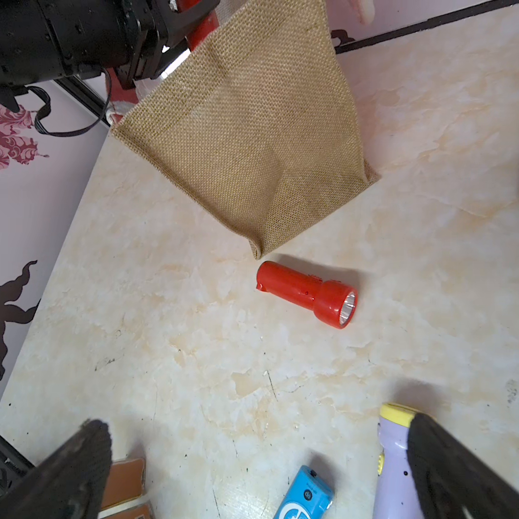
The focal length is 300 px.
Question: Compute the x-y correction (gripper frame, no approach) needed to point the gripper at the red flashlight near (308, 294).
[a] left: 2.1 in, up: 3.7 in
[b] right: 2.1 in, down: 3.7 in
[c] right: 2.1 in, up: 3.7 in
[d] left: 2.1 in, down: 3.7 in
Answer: [b]

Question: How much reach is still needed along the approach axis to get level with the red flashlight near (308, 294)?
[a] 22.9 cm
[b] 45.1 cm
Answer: [a]

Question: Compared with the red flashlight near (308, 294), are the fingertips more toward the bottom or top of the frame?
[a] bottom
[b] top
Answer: [a]

